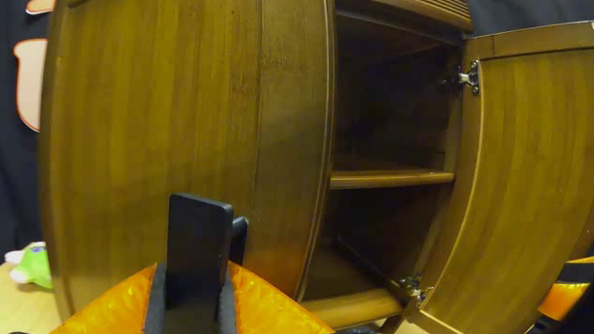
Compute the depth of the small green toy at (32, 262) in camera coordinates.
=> I'd say 411 mm.
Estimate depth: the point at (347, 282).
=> Maybe 594 mm.
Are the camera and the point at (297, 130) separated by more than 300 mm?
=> Nope.
